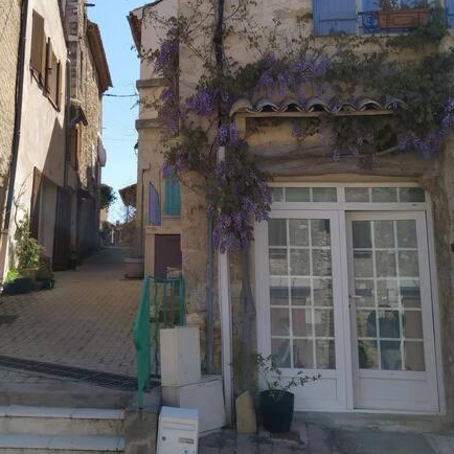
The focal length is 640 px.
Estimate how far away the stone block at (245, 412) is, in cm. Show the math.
Edge pixels: (244, 391), (248, 434)
True size: about 35.6 cm
Apparent size = sqrt((248 - 244)^2 + (434 - 391)^2) = 43 px
Distance = focal length * true size / apparent size = 640 * 35.6 / 43 = 529.9 cm
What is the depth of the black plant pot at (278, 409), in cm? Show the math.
Edge pixels: (276, 389), (276, 434)
True size: about 36.3 cm
Apparent size = 434 - 389 = 45 px
Distance = focal length * true size / apparent size = 640 * 36.3 / 45 = 516.3 cm
